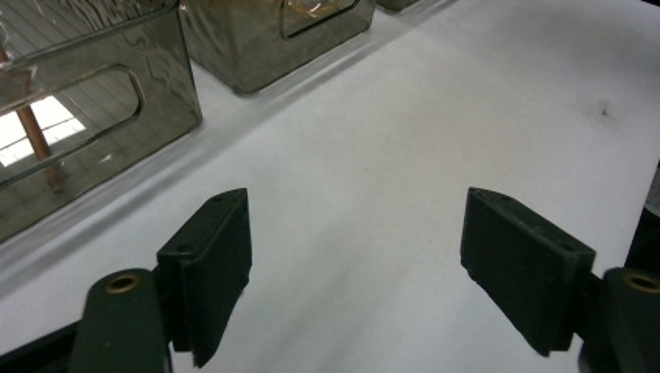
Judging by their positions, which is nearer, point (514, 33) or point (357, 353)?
point (357, 353)

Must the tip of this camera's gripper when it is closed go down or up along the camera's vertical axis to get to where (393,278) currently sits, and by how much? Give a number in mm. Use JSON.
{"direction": "down", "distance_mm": 39}

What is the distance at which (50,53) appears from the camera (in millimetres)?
124

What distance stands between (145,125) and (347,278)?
0.132 meters

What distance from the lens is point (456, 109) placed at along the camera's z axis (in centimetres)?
25.3

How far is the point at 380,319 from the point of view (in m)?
0.157

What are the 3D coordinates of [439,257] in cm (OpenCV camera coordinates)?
(5.8, 3.7, 17.9)

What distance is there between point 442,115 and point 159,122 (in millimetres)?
187

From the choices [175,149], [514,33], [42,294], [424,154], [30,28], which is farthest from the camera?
[514,33]

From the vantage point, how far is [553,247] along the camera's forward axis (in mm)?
69

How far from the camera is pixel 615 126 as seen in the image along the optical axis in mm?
264

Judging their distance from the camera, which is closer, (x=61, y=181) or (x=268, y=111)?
(x=61, y=181)

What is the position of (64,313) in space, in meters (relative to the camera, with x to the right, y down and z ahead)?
(-0.113, 0.054, 0.142)

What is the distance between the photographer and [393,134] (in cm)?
22.9

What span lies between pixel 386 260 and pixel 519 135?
0.148 metres

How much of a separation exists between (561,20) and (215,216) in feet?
1.429

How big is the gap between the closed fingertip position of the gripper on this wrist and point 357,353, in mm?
74

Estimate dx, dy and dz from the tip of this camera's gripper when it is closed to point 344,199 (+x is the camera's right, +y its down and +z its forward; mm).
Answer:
(-1, 0, 80)

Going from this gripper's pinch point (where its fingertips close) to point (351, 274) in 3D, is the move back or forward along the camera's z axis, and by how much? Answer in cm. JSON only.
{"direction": "forward", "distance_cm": 5.5}

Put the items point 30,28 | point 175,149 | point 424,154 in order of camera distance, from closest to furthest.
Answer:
point 175,149, point 424,154, point 30,28

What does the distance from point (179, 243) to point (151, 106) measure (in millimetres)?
131

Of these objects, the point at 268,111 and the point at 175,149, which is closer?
the point at 175,149

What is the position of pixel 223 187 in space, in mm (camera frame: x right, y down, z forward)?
(-60, 0, 189)

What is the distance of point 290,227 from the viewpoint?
0.588 ft

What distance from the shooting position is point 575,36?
1.131 feet

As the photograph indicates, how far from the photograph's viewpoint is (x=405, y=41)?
300mm

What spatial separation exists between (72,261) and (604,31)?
50.3 centimetres
